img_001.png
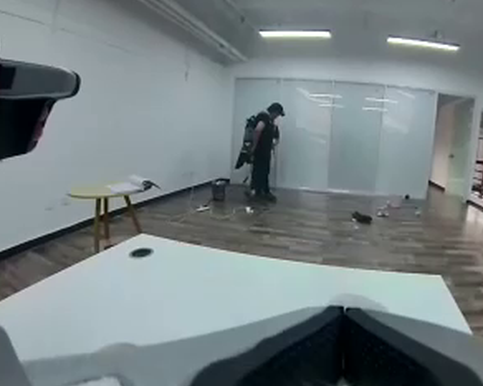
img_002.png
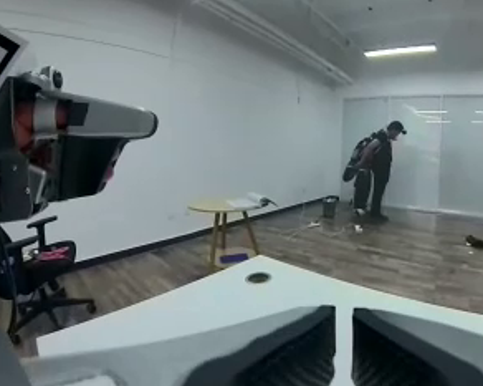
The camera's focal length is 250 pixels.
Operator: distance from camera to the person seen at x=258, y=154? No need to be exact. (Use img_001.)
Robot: 3.9m
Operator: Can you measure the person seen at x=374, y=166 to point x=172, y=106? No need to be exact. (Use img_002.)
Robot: 2.7m
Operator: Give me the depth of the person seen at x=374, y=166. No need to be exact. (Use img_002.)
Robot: 3.3m
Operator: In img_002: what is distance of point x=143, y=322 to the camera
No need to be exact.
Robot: 0.5m
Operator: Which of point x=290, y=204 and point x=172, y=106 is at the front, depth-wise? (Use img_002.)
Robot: Point x=172, y=106
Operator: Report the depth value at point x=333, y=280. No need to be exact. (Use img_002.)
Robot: 0.5m
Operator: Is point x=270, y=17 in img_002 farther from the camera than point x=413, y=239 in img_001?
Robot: Yes
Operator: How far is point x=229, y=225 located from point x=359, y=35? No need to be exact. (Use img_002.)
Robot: 4.0m
